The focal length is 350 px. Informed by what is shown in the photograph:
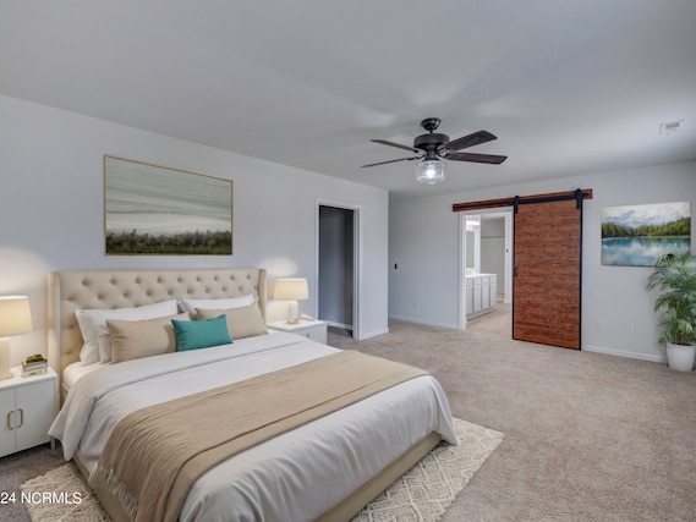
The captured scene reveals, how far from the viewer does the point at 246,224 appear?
4043 millimetres

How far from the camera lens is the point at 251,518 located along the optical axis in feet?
4.25

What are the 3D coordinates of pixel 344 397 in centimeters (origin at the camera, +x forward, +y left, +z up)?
(196, 2, -76)

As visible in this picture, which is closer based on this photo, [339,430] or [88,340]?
[339,430]

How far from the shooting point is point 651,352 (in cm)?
422

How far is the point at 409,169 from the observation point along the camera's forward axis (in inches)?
176

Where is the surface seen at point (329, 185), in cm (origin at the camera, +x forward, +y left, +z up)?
(497, 25, 107)

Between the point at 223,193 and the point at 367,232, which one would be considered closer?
the point at 223,193

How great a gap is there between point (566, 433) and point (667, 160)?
3509 mm

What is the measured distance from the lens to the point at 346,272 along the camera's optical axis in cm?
629

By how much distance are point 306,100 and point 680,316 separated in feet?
15.1

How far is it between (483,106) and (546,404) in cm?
259

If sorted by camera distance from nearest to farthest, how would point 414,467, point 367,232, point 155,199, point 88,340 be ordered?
point 414,467
point 88,340
point 155,199
point 367,232

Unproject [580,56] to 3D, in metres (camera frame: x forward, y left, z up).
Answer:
(1.90, -1.30, 1.14)

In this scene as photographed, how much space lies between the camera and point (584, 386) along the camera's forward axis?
11.3 ft

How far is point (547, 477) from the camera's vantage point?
6.81 feet

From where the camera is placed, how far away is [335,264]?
21.2ft

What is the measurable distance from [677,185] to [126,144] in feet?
19.5

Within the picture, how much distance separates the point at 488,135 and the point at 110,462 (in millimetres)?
2810

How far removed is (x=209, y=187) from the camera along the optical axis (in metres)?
3.72

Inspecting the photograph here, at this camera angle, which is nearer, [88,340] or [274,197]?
[88,340]

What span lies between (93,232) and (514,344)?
206 inches

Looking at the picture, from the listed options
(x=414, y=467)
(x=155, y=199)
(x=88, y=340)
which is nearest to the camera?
(x=414, y=467)
